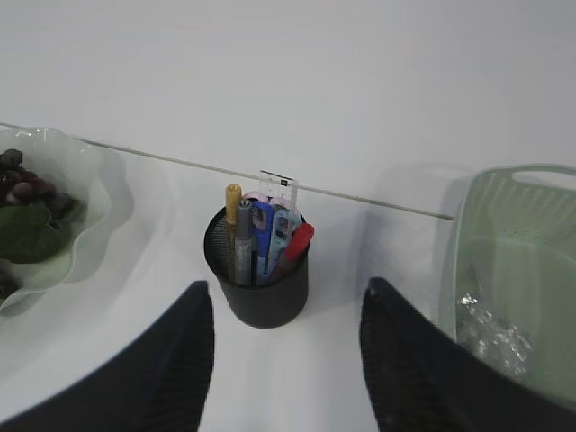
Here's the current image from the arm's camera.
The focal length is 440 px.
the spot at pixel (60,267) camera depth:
447 millimetres
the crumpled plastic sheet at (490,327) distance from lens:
354 millimetres
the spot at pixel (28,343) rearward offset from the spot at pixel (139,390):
345 millimetres
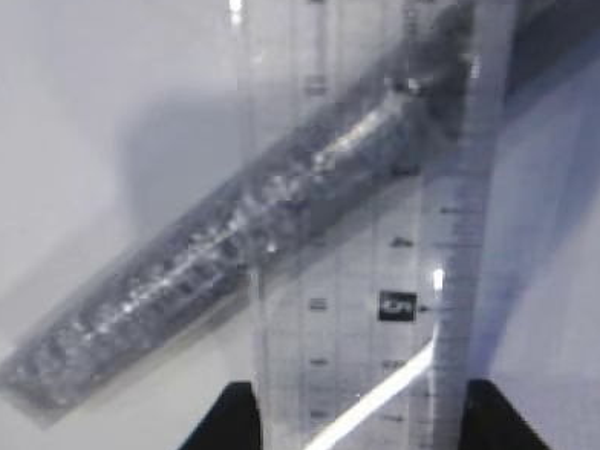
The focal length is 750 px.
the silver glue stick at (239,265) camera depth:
113 millimetres
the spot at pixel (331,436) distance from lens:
122 millimetres
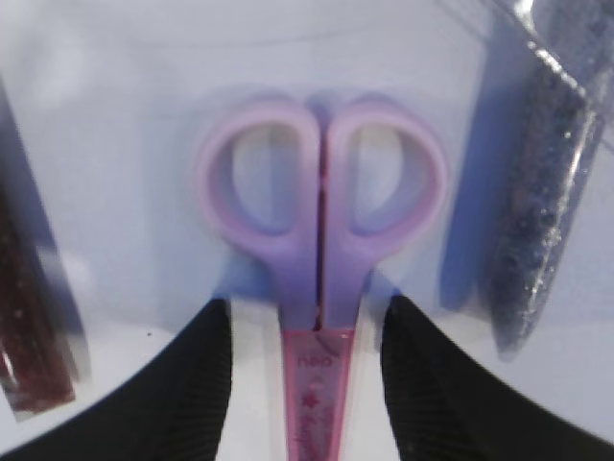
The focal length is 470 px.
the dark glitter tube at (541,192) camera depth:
93 millimetres
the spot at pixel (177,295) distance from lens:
116 millimetres
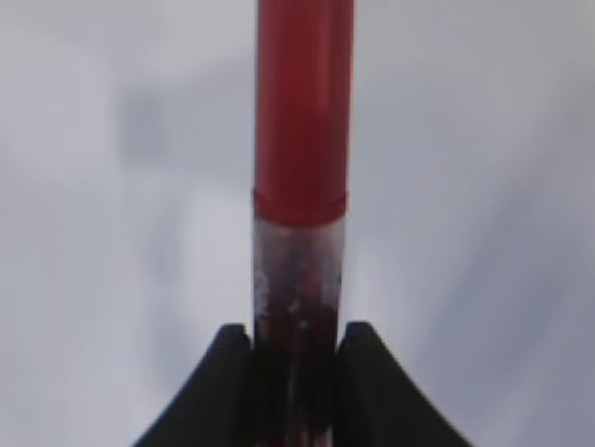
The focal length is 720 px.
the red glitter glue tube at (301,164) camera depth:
97 millimetres
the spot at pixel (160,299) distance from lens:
229 millimetres
